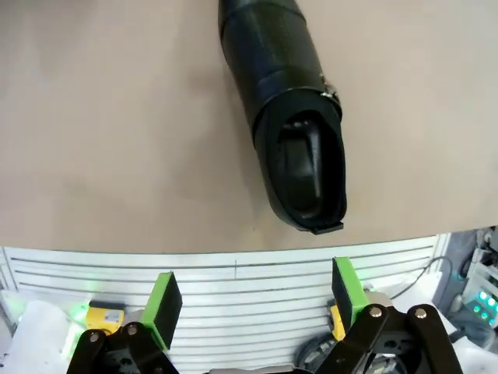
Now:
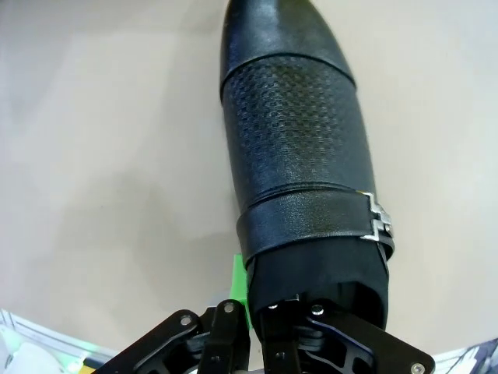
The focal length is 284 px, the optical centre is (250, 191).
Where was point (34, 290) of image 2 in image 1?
[60, 210]
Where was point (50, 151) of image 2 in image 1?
[83, 83]
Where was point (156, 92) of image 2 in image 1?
[171, 33]
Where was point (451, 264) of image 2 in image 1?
[392, 153]
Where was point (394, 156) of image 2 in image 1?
[337, 71]
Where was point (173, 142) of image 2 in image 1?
[184, 66]
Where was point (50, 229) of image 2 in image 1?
[80, 147]
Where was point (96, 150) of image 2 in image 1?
[125, 77]
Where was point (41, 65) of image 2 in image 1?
[72, 20]
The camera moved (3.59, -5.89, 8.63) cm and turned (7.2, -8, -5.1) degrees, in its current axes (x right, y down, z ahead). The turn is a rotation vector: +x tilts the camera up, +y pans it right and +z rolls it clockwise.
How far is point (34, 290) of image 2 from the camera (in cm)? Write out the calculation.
In image 1: (60, 210)
Lens distortion: too large to triangulate
Depth by eye: about 21.4 cm
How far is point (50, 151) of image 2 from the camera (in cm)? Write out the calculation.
In image 1: (83, 83)
Lens distortion: too large to triangulate
Depth by eye: about 18.8 cm
